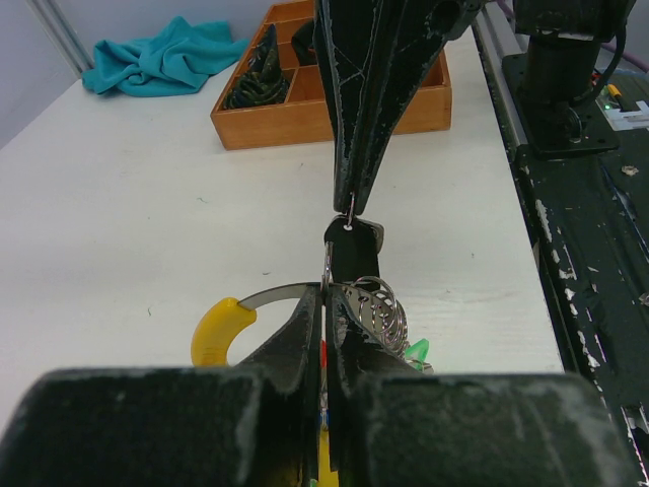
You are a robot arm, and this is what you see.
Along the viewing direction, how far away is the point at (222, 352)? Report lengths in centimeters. It's 17.1 centimeters away.
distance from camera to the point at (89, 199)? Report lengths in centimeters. Roughly 45.5 centimeters.
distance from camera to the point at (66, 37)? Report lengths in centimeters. I'd estimate 71.6 centimeters.
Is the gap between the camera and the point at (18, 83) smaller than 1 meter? yes
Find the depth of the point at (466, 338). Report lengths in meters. It's 0.263 meters away.
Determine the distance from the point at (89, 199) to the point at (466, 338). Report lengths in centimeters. approx 43.2 centimeters
